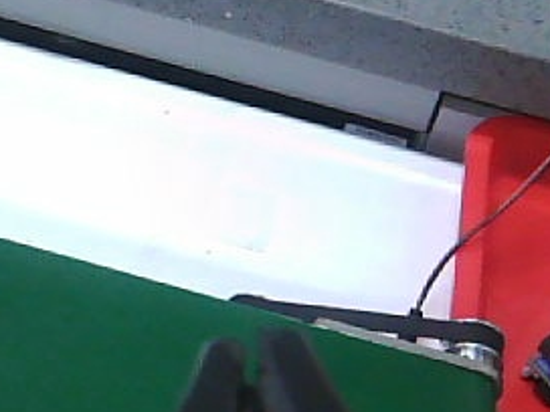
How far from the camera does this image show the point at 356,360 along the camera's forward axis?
40.1cm

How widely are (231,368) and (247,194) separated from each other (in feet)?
1.461

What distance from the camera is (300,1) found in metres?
0.522

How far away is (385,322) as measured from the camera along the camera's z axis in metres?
0.423

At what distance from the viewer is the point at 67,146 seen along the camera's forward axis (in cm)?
55.1

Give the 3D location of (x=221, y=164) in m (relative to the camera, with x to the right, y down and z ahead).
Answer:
(-0.030, -0.023, 0.561)

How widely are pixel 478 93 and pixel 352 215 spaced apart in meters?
0.095

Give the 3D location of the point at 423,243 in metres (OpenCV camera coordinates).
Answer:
(0.081, 0.020, 0.546)

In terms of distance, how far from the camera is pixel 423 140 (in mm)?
597

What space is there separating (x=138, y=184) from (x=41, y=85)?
0.095 meters

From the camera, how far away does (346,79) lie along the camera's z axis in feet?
1.871

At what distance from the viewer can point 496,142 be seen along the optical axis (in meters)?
0.565

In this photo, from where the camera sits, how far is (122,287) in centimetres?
40.4

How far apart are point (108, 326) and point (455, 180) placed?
0.263m

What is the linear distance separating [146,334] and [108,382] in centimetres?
2.6

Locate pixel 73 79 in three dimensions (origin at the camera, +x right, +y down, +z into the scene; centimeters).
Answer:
(-12.0, -7.5, 58.7)

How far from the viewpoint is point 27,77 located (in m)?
0.581

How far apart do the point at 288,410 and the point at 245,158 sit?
47.3cm
